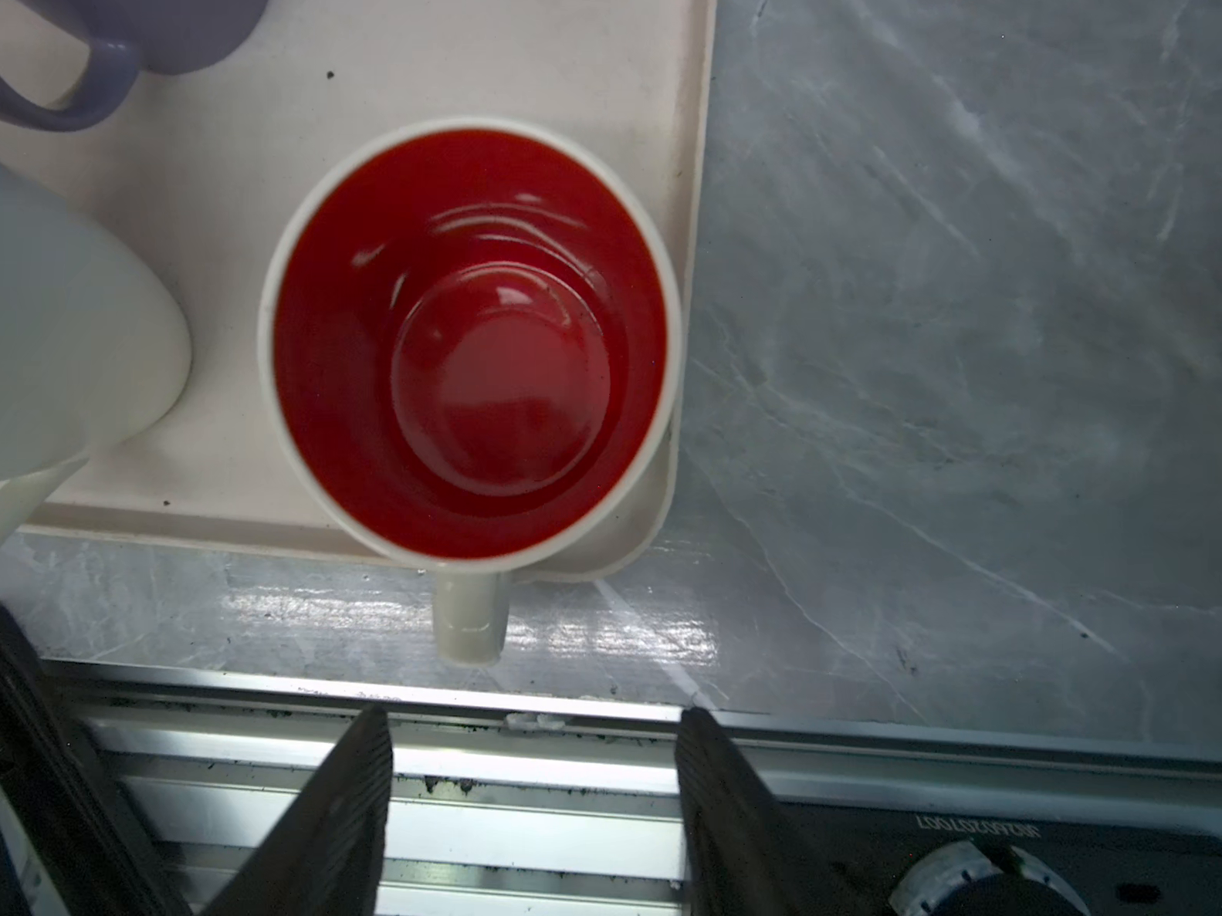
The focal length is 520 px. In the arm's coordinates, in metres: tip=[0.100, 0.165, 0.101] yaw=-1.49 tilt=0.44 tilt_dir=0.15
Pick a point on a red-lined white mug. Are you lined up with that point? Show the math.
Red-lined white mug: at (470, 326)
Where the gripper would land: (546, 581)
Error right in the picture ≈ -0.023 m
Error up in the picture ≈ 0.082 m
Picture right, in the arm's axes = (cos(yaw), sin(yaw)) = (cos(-1.49), sin(-1.49)) = (0.081, -0.997)
Picture up, in the arm's axes = (-sin(yaw), cos(yaw)) = (0.997, 0.081)
Move = error right * picture right + error up * picture up = -0.023 * (0.081, -0.997) + 0.082 * (0.997, 0.081) = (0.080, 0.030) m
New position = tip + move = (0.100, 0.165) + (0.080, 0.030) = (0.180, 0.195) m
Length of the move = sqrt(0.080^2 + 0.030^2) = 0.085 m
Lined up (within 0.02 m)? 0.085 >= 0.02, so no
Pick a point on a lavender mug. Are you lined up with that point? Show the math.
Lavender mug: at (146, 30)
Where the gripper would land: (546, 581)
Error right in the picture ≈ -0.120 m
Error up in the picture ≈ 0.165 m
Picture right, in the arm's axes = (cos(yaw), sin(yaw)) = (cos(-1.49), sin(-1.49)) = (0.081, -0.997)
Picture up, in the arm's axes = (-sin(yaw), cos(yaw)) = (0.997, 0.081)
Move = error right * picture right + error up * picture up = -0.120 * (0.081, -0.997) + 0.165 * (0.997, 0.081) = (0.155, 0.133) m
New position = tip + move = (0.100, 0.165) + (0.155, 0.133) = (0.255, 0.298) m
Length of the move = sqrt(0.155^2 + 0.133^2) = 0.204 m
Lined up (within 0.02 m)? 0.204 >= 0.02, so no
